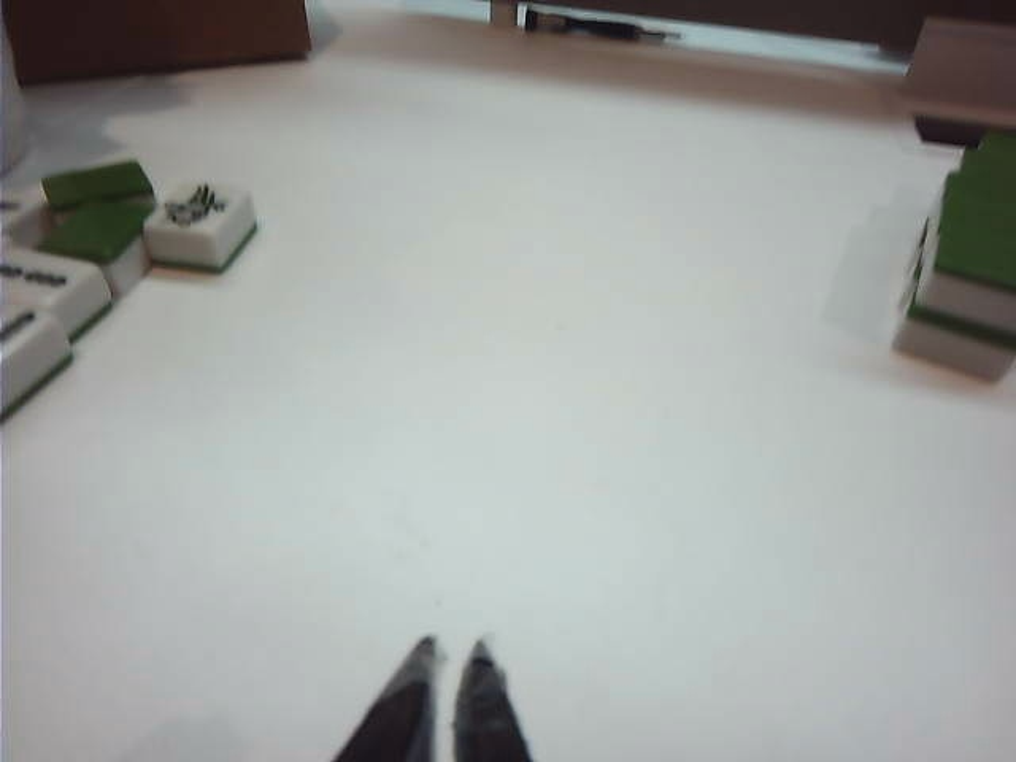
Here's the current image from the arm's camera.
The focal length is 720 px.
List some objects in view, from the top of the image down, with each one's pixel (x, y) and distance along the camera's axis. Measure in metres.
1. black screwdriver: [623, 29]; 0.608 m
2. brown box: [51, 40]; 0.457 m
3. brown box: [959, 86]; 0.528 m

